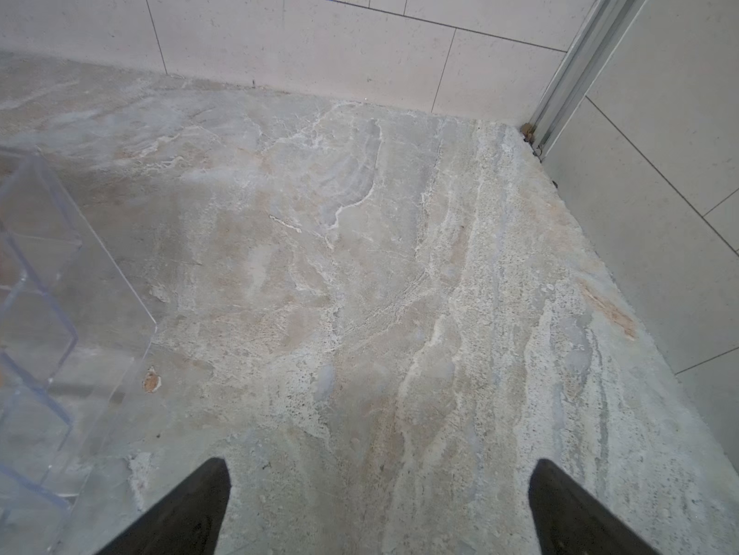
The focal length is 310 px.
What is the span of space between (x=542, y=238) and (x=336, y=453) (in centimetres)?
25.4

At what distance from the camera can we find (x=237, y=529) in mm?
130

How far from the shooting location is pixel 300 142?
313mm

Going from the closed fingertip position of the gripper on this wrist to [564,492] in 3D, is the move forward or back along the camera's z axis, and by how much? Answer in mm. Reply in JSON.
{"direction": "back", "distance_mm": 20}

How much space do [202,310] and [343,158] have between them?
18.8cm

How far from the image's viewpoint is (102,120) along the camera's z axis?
282 mm

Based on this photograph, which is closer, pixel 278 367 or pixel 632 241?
pixel 278 367

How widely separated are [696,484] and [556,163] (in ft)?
1.069

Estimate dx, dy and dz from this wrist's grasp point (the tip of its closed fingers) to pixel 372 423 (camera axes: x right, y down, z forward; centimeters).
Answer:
(-0.1, 1.9, 7.3)

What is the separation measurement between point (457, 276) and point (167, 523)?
0.213 m

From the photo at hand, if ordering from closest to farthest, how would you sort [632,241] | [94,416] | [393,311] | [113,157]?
[94,416] → [393,311] → [113,157] → [632,241]

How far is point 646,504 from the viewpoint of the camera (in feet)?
0.537

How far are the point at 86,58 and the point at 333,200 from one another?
0.315 metres

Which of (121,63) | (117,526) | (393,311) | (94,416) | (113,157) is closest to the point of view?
(117,526)

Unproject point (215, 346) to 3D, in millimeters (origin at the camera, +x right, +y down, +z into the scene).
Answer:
(-87, 37, 177)

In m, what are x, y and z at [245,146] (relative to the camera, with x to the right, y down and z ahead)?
(-0.114, -0.111, 0.293)

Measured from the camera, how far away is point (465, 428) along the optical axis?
17.3 cm

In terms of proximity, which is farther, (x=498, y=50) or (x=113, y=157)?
(x=498, y=50)

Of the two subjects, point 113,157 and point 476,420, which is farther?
point 113,157

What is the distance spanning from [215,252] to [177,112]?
0.179 metres

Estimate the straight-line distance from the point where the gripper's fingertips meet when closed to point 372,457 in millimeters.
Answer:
71

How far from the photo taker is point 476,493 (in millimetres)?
154

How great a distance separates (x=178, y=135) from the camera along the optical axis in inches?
11.28

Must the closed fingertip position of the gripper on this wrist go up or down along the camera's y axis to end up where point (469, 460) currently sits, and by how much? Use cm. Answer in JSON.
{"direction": "down", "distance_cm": 3.7}

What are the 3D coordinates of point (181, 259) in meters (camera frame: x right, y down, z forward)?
(-0.124, -0.010, 0.208)

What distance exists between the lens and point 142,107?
0.999 feet

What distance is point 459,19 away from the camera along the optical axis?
353 mm
